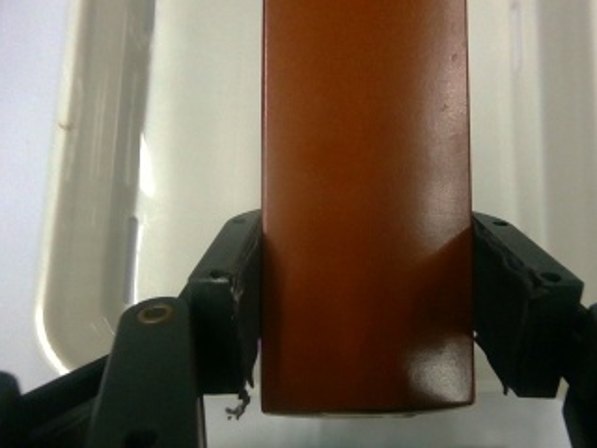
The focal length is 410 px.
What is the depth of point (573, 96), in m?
0.172
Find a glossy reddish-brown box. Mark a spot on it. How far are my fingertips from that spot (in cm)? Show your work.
Where the fingertips would meet: pixel (356, 247), depth ≈ 11.2 cm
Glossy reddish-brown box: pixel (366, 325), depth ≈ 8.6 cm
Forward = object depth − fingertip depth = 8.6 − 11.2 = -2.6 cm
Right of the fingertips ≈ 0.0 cm
Down from the fingertips ≈ 1.5 cm
Straight-line distance = √(forward² + right² + down²) = √((-2.6)² + 0.0² + 1.5²) = 3.0 cm
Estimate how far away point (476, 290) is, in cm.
8.9
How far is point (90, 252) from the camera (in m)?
0.149
